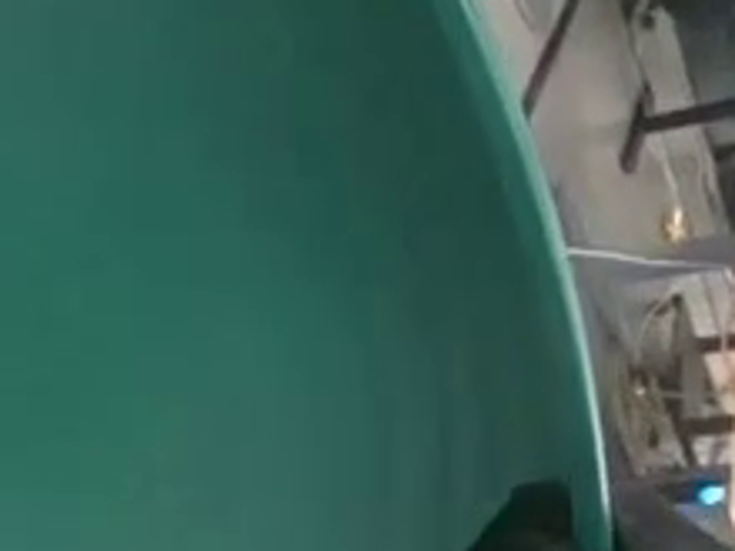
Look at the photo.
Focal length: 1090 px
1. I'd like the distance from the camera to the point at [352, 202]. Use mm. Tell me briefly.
Looking through the camera, the point at [352, 202] is about 116 mm away.
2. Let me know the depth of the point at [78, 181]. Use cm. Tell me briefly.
The z-distance from the camera to the point at [78, 181] is 12.5 cm.
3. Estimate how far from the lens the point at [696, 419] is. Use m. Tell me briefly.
Relative to the camera, the point at [696, 419] sits at a depth of 3.875 m.
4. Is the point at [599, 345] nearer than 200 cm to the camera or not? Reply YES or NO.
NO
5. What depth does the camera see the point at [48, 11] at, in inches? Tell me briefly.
The z-distance from the camera to the point at [48, 11] is 4.6 in.
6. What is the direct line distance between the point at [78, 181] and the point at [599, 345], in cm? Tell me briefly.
The 3D distance between the point at [78, 181] and the point at [599, 345] comes to 352.9 cm.
